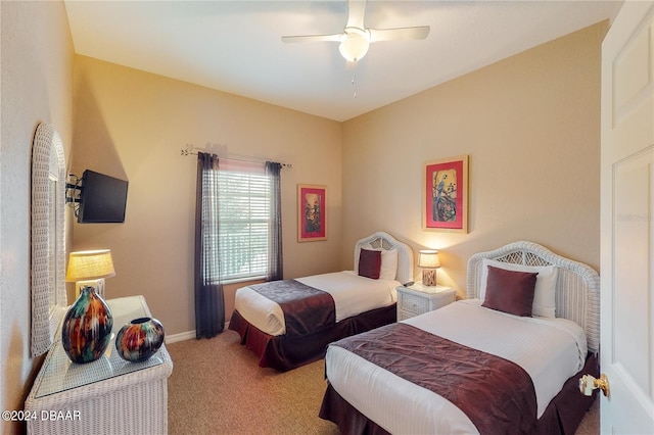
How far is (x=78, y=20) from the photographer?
243 cm

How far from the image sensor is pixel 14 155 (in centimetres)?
108

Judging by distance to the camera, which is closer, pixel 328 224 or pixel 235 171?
pixel 235 171

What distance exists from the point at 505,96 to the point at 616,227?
8.42 feet

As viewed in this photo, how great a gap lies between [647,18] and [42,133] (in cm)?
226

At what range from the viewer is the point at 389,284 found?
146 inches

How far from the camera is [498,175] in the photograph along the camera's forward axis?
3.03 m

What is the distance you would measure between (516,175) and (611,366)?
2.33 m

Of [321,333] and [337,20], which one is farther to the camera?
[321,333]

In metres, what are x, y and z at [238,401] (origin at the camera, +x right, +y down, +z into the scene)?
(-0.72, 1.50, 2.38)

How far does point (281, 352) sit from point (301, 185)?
8.07ft

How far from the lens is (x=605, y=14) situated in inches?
90.5

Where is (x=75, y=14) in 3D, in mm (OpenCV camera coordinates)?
(-2026, -1631, 2357)

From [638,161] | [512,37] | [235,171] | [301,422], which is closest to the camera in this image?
[638,161]

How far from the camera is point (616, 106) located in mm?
958

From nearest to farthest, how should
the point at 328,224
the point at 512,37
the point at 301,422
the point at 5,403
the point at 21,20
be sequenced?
the point at 5,403, the point at 21,20, the point at 301,422, the point at 512,37, the point at 328,224

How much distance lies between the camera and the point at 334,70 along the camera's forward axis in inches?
126

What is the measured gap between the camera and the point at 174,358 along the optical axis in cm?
308

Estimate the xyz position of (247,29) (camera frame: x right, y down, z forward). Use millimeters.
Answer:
(-670, -1596, 2480)

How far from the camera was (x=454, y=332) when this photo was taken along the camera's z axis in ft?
7.21

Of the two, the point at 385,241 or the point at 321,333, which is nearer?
the point at 321,333

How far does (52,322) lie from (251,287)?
1.95 metres

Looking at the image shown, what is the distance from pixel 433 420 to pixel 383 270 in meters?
2.58
